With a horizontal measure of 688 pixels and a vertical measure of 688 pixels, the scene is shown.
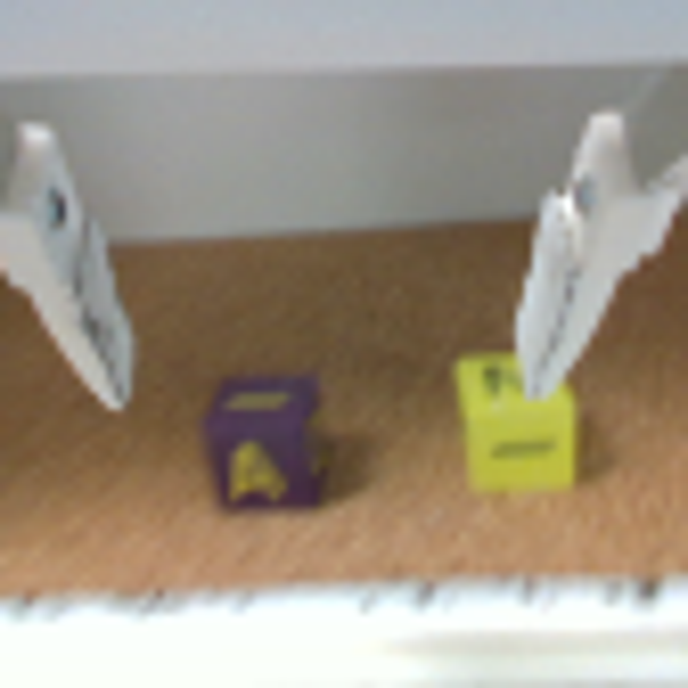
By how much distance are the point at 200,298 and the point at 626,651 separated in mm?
263

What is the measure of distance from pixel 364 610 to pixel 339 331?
0.520ft

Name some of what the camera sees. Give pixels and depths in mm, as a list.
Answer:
- small purple block (266, 438): 264 mm
- tiny yellow block (520, 413): 269 mm
- cork floor (372, 307): 406 mm

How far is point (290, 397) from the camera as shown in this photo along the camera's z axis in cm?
27.6

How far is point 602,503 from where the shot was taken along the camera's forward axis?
10.82 inches

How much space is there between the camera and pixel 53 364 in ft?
1.234

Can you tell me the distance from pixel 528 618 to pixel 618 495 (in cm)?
5.5

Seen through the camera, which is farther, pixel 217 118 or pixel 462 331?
pixel 217 118

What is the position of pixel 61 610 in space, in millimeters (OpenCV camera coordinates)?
(-86, 79, 258)

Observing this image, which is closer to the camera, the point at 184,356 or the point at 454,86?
the point at 184,356

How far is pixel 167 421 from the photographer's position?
33.4 cm

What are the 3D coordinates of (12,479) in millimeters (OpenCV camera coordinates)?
(-121, 48, 309)

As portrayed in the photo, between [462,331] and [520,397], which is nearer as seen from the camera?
[520,397]

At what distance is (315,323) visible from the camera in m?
0.395

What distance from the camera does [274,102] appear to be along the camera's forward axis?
1.511ft

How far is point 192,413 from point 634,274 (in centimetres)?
22.0

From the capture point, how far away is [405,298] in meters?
0.410

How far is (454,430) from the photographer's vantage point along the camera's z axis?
1.029ft
